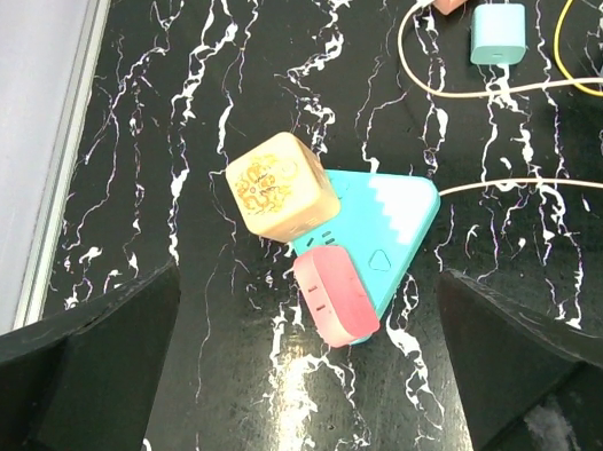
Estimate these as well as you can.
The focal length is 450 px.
**Question:** After a quarter turn clockwise of the image, which of the beige block at x=284, y=197 or the teal socket block at x=499, y=23 lies closer to the right edge?
**Answer:** the teal socket block

**Question:** In a mirror-image copy of this photo, is the teal socket block at x=499, y=23 to the left or right of the teal triangular power strip at x=382, y=223?
**Answer:** left

**Question:** If x runs from the photo's left edge rightward, is the teal triangular power strip at x=382, y=223's x minus the teal socket block at x=499, y=23's x negative?
**Answer:** yes

**Question:** Zoomed in at the top of this image and scrolling down, which of the teal triangular power strip at x=382, y=223 or the teal socket block at x=499, y=23 comes into view first?
**Answer:** the teal socket block

